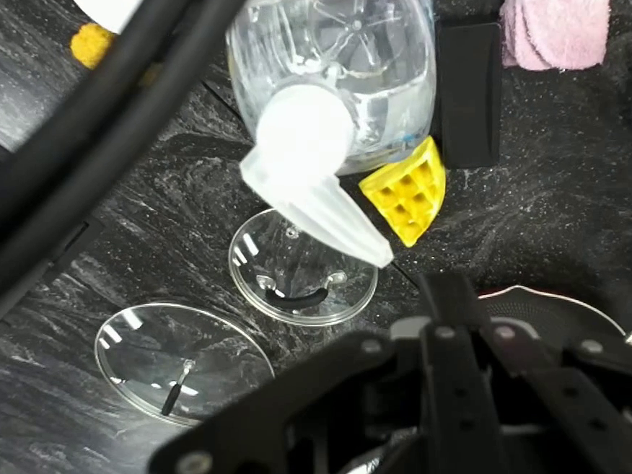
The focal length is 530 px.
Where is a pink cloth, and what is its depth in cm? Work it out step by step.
Position in the image: (555, 19)
Edge pixels: (503, 30), (607, 30)
Apparent size = 607 - 503 = 104 px
Actual size ≈ 7.9 cm
Distance = focal length · actual size / apparent size = 530 · 7.9 / 104 = 40.3 cm
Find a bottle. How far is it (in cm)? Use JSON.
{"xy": [330, 48], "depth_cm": 25.7}
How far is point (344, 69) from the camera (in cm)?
25.6
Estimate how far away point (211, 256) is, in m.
0.62
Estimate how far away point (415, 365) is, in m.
0.12
